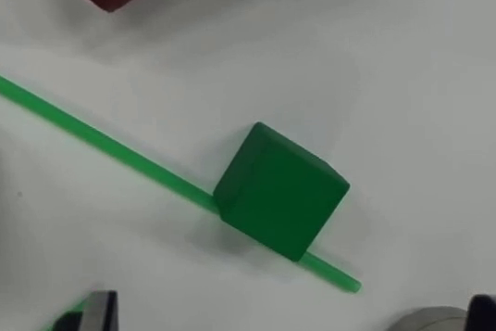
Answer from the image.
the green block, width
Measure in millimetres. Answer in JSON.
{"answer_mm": 61}
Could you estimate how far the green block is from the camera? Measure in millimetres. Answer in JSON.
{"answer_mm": 322}
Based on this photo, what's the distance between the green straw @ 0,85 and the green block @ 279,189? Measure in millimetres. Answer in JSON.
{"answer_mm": 161}
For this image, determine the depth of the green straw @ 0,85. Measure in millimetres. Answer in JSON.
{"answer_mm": 347}
